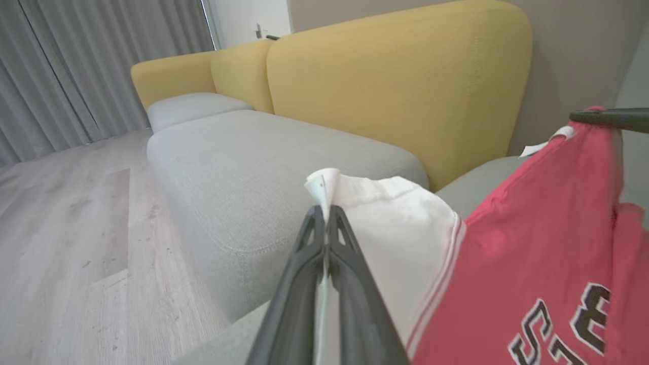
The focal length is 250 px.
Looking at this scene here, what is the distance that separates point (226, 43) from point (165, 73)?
77.1cm

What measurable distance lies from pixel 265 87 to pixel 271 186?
1.106 meters

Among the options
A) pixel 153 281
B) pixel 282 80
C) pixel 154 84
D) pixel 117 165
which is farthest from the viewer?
pixel 154 84

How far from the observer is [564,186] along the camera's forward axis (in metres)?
0.250

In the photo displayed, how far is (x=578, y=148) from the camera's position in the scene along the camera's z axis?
0.862 ft

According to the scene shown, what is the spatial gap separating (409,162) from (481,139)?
20.3cm

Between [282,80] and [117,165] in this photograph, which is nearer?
[282,80]

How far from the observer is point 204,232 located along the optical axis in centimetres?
48.4

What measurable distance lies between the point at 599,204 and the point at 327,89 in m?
0.876

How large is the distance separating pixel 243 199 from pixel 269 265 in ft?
0.531

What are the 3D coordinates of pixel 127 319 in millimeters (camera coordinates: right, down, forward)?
(-576, 369, 699)

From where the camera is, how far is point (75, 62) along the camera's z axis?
231.8 cm

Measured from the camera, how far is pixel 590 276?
0.739 feet

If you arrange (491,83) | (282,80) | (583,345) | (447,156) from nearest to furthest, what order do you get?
1. (583,345)
2. (491,83)
3. (447,156)
4. (282,80)

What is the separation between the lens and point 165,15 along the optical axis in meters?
2.598

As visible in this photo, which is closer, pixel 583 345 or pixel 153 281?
pixel 583 345

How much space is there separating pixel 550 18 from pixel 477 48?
30.2cm

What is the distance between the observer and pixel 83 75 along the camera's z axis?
2388 millimetres

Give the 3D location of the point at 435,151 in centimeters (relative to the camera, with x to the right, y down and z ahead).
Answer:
(30.4, -11.4, 66.9)

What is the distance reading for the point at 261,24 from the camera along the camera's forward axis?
6.004 ft

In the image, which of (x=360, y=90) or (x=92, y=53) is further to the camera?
(x=92, y=53)

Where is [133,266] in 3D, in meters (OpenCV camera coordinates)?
(-0.701, 0.268, 0.888)

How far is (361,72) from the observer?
788mm
